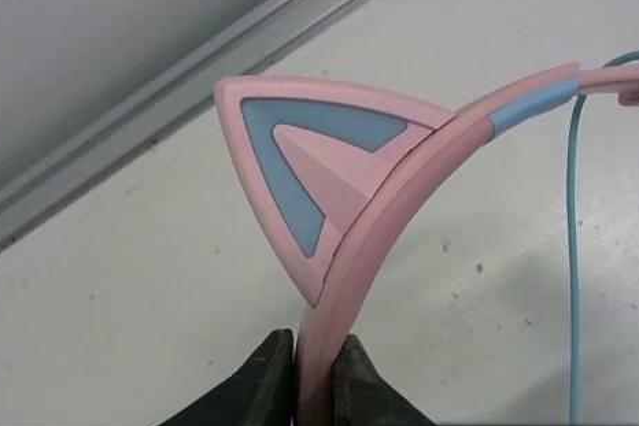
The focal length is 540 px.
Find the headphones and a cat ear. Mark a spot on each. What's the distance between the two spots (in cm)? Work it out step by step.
Headphones: pixel (338, 160), depth ≈ 11.5 cm
Cat ear: pixel (313, 144), depth ≈ 11.5 cm
Offset in the image plane ≈ 0.6 cm
Depth offset = 11.5 - 11.5 = 0.0 cm
Distance = sqrt(offset in the image plane^2 + depth offset^2) = sqrt(0.6^2 + 0.0^2) = 0.6 cm
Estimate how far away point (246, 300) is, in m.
0.384
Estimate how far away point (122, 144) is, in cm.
42.7
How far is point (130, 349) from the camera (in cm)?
39.9
